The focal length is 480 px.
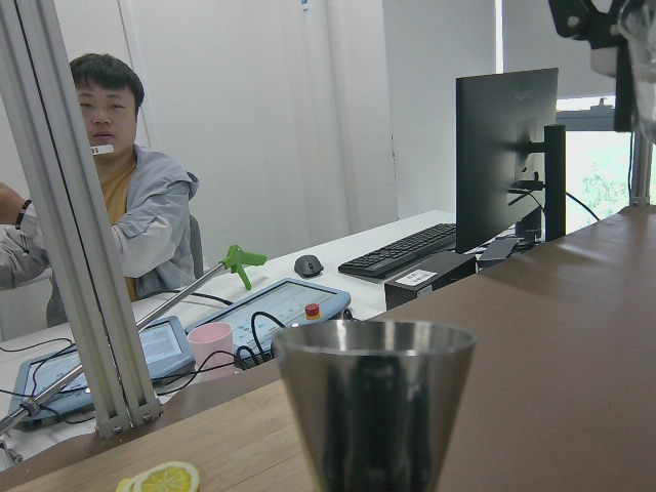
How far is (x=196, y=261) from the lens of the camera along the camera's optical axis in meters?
1.49

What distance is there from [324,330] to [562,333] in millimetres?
485

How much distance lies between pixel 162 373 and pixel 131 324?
306 millimetres

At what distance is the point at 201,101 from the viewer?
2.44m

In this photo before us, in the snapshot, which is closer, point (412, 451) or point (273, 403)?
point (412, 451)

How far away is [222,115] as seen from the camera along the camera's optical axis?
8.264 feet

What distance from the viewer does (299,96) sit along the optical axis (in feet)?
8.74

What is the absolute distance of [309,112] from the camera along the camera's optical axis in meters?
2.64

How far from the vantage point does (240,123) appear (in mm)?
2578

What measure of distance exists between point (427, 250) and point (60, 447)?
95.5 cm

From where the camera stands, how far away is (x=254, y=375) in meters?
0.62

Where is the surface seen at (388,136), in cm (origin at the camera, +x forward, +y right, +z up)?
(232.6, 29.4, 54.6)

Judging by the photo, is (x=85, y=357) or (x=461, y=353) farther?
(x=85, y=357)

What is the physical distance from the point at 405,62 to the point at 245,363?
1930 millimetres

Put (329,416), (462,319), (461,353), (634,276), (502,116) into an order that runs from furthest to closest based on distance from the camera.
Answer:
(502,116), (634,276), (462,319), (461,353), (329,416)

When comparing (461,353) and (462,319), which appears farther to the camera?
(462,319)

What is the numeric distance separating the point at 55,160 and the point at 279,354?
1.154 ft

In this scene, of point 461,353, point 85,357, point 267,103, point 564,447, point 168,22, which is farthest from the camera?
point 267,103

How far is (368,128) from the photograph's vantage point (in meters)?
2.41

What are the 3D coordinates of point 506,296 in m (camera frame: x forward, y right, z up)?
(0.771, 0.288, -0.078)

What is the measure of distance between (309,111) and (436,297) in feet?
6.73

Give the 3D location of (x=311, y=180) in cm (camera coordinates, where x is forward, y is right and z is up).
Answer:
(279.1, -10.3, 39.7)

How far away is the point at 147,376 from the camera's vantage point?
0.54 m
